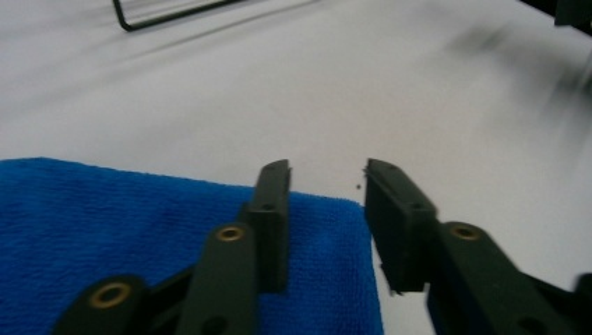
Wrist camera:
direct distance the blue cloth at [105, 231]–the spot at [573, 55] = 455 millimeters
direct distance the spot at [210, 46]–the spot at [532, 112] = 258 millimeters
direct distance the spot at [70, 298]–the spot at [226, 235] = 52 millimeters
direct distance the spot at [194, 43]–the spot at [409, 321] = 206 millimeters
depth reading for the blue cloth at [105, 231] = 92 millimeters
